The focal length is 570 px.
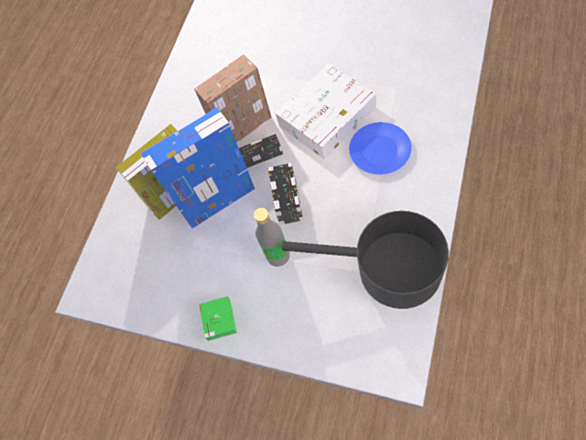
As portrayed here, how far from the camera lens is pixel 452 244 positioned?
2345mm

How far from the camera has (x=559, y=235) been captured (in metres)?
2.300

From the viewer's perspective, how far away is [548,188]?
239.3 centimetres

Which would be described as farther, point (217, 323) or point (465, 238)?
point (465, 238)

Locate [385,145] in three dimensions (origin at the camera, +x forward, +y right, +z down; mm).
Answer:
(1519, 246, -197)

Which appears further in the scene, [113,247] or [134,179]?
[113,247]

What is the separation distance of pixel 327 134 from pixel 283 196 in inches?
8.44

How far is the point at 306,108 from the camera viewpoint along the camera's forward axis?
1535 millimetres

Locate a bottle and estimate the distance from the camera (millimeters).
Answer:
(270, 238), 1281 millimeters

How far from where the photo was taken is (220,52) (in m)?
1.746

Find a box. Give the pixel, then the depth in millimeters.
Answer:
(326, 110), 1524 millimeters

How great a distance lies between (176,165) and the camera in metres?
1.263

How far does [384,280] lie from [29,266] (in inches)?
72.73

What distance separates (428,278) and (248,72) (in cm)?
66.3

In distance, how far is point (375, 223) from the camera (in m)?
1.326

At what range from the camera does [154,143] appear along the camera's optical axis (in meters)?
1.366

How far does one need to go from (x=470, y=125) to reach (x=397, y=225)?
37.1cm

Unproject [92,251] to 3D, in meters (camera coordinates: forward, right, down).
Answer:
(1.506, -0.524, 0.083)
